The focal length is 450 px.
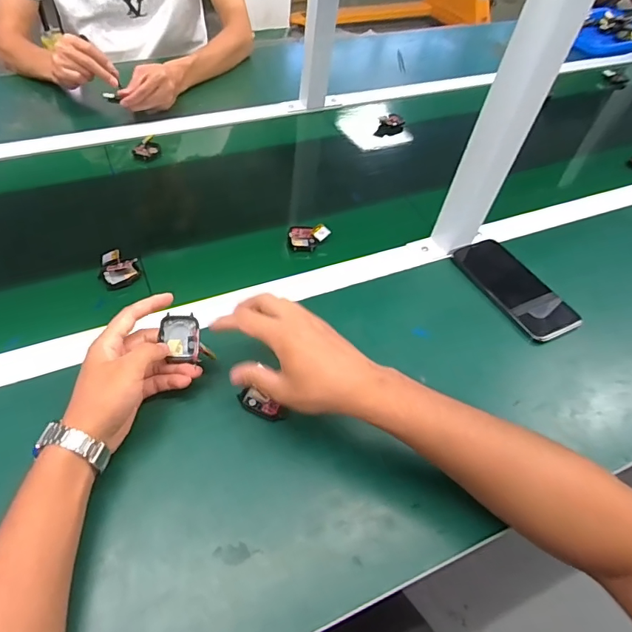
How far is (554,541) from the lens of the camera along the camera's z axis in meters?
0.357

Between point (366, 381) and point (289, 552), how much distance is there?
0.502 ft

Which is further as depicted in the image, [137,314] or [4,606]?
[137,314]

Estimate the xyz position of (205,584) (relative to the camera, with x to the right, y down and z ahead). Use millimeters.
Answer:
(-86, 206, 346)

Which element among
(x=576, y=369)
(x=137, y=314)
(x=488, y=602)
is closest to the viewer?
(x=137, y=314)

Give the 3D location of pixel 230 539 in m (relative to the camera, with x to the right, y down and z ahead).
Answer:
(-0.071, 0.182, 0.367)

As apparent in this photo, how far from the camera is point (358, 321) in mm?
535

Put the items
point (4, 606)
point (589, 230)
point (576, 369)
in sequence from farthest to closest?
point (589, 230) > point (576, 369) > point (4, 606)

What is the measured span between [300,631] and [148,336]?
0.273 meters

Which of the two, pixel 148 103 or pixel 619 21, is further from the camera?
pixel 619 21

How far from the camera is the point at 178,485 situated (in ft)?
1.271

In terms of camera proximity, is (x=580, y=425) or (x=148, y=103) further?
(x=148, y=103)

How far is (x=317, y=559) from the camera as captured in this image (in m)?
0.370

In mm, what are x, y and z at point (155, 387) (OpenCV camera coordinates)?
(-155, 68, 418)

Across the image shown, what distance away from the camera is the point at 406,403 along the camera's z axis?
361mm

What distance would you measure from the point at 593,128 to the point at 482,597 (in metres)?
1.117

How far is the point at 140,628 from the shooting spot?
12.71 inches

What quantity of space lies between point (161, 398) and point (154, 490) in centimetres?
8.8

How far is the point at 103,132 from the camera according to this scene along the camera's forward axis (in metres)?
0.730

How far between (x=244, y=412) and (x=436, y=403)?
0.589ft

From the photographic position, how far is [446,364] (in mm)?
531

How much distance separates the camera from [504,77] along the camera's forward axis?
458 mm

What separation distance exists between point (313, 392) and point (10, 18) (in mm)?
982
